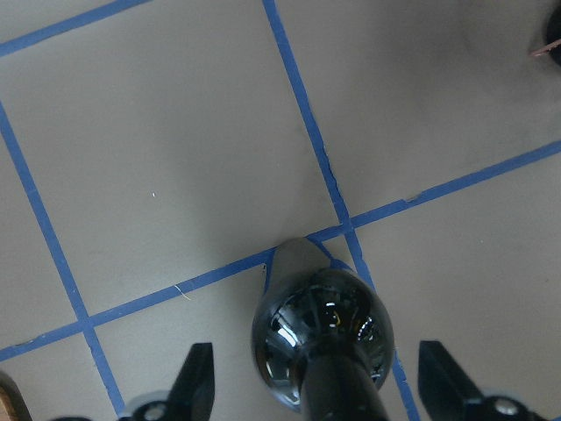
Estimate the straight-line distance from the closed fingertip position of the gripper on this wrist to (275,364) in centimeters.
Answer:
4.4

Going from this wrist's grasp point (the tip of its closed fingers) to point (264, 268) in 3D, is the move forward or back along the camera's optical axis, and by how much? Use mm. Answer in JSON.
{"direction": "forward", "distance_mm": 193}

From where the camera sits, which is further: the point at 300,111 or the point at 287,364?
the point at 300,111

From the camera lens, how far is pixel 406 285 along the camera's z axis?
0.359 meters

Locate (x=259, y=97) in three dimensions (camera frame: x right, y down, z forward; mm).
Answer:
(-19, -97, 344)

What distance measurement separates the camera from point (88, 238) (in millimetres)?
348

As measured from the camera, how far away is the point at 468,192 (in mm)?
356

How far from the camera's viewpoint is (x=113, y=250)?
34.9cm

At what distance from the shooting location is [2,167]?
34.2cm

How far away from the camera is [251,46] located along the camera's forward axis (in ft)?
1.118

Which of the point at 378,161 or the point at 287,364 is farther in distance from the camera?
the point at 378,161

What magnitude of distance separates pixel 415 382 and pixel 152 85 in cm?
34.7

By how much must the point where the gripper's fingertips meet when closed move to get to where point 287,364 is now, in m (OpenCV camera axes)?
(-0.010, 0.015, 0.032)

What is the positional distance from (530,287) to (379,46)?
0.252m

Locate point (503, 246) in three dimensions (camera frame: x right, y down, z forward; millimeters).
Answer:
(196, 30, 360)

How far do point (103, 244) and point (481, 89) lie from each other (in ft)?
1.151

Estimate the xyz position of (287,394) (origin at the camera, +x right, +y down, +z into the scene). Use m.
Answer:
(0.002, 0.087, 0.194)

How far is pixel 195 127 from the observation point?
344 millimetres

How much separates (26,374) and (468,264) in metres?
0.400

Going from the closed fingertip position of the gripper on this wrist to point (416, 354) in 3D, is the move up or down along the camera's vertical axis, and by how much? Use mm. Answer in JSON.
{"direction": "down", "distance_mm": 70}

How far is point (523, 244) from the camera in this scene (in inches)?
14.20

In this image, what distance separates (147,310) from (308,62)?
0.834 feet

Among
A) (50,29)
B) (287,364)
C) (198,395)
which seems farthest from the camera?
(50,29)

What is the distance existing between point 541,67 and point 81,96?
1.290 ft

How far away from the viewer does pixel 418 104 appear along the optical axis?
349 mm

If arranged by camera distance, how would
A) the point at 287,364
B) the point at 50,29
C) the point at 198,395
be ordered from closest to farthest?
the point at 198,395, the point at 287,364, the point at 50,29
